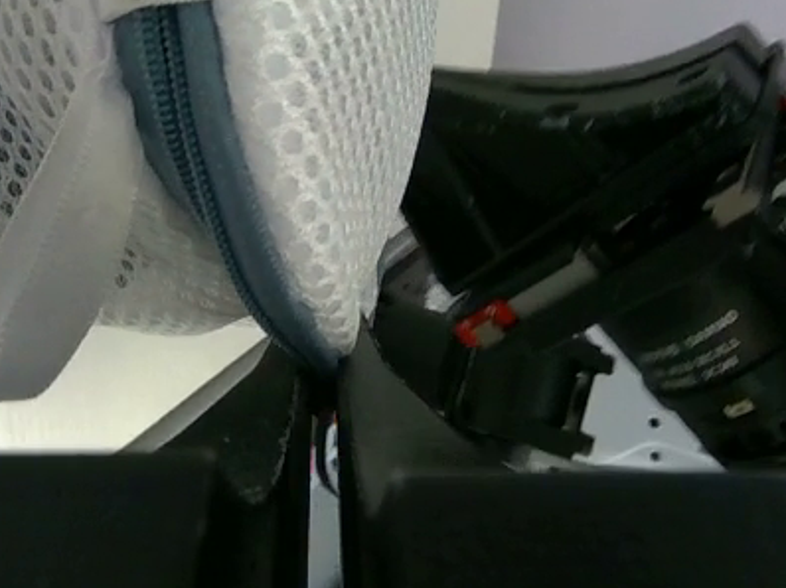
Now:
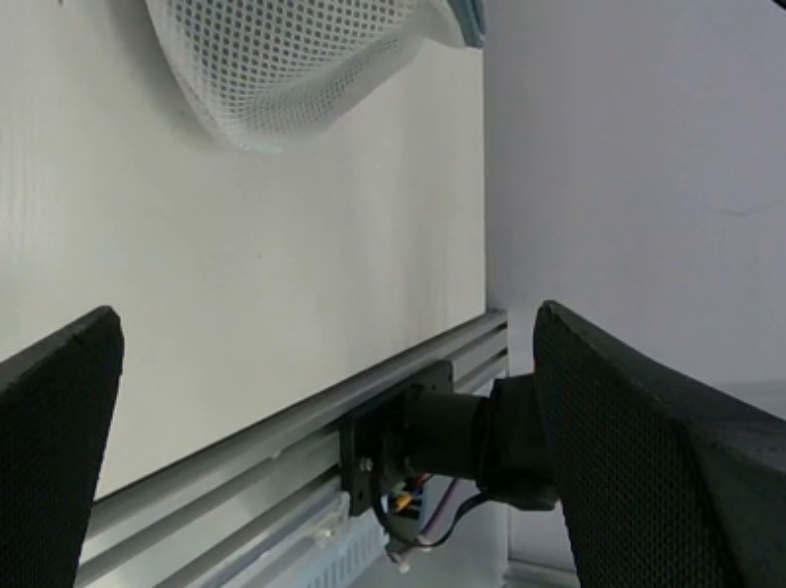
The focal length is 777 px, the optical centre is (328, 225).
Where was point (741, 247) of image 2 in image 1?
out of view
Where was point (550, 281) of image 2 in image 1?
hidden
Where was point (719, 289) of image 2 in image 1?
hidden
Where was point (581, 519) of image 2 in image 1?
on the gripper
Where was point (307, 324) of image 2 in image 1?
hidden
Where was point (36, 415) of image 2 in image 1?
on the gripper
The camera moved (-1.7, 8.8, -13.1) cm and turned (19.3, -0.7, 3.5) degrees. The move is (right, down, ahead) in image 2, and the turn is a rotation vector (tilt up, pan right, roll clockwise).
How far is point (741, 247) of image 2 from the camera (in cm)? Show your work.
Same point in image 1: out of view, so can't triangulate
Depth ≈ 74.7 cm
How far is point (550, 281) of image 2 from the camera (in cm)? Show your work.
Same point in image 1: hidden, so can't triangulate
Depth ≈ 83.8 cm
